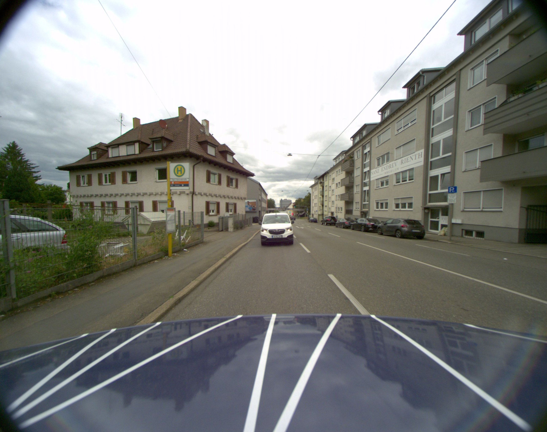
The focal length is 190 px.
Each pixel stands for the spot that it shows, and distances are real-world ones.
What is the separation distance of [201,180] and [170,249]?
11060 millimetres

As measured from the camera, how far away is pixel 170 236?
21.9 ft

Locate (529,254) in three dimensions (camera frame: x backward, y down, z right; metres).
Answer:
(-8.76, 1.66, 11.61)

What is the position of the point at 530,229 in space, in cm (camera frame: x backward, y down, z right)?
(-1027, 62, 1367)

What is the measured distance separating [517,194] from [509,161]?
197 centimetres

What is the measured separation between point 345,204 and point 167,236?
112 feet

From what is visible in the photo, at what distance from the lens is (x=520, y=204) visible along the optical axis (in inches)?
404

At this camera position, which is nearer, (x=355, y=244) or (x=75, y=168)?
(x=355, y=244)

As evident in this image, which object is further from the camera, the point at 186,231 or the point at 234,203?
the point at 234,203

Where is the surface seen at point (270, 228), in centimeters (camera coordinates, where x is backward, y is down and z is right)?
(-1015, 54, -24)

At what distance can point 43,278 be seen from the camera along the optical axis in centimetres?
344

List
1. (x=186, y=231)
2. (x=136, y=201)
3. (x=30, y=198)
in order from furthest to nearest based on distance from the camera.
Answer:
1. (x=30, y=198)
2. (x=136, y=201)
3. (x=186, y=231)

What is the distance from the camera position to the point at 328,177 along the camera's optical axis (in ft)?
161

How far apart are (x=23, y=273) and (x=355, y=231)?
21.8 meters

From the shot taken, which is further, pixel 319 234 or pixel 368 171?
pixel 368 171

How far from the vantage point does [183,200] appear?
52.7ft

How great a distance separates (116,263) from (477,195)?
62.9 ft

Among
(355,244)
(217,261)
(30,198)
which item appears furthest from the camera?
(30,198)

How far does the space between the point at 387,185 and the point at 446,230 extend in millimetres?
9982

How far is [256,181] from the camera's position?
141 ft

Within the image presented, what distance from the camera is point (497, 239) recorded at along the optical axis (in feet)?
37.0

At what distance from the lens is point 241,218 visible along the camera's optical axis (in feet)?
70.1

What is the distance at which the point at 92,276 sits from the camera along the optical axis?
422 centimetres
